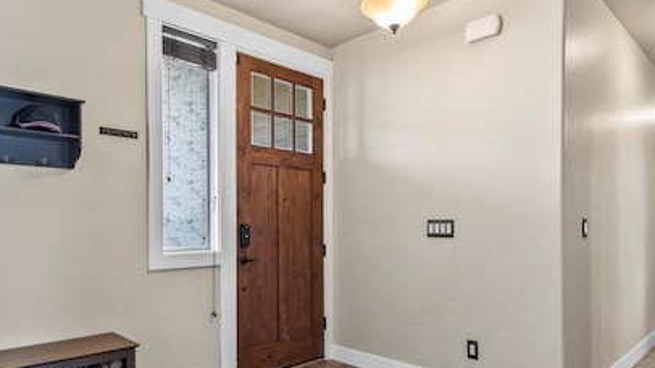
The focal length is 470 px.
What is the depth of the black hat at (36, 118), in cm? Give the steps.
Edge pixels: (11, 123), (62, 129)
True size: about 27.1 cm
Apparent size = sqrt((62 - 11)^2 + (129 - 123)^2) = 51 px
Distance = focal length * true size / apparent size = 470 * 27.1 / 51 = 249.7 cm
